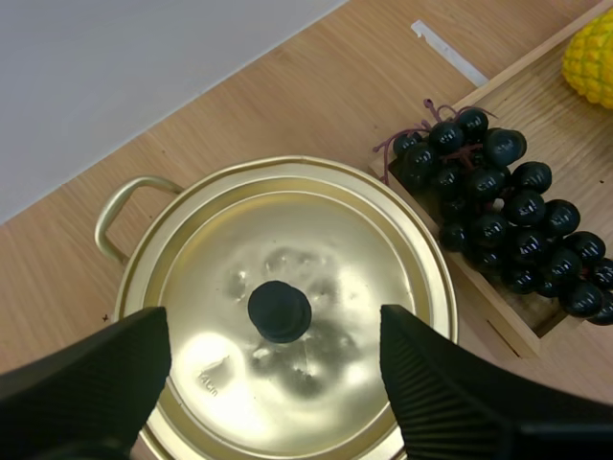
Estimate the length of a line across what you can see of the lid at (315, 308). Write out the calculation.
Real size ≈ 17.1 cm
Edge pixels: (115, 308), (456, 308)
Apparent size = 456 − 115 = 341 px
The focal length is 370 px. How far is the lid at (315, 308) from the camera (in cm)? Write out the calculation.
Distance = focal length × real size / apparent size = 370 × 17.1 / 341 = 18.6 cm
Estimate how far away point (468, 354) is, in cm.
8.2
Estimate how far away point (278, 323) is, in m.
0.160
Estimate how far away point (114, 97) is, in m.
0.264
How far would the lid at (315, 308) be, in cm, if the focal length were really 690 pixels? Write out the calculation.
Distance = focal length × real size / apparent size = 690 × 17.1 / 341 = 34.6 cm
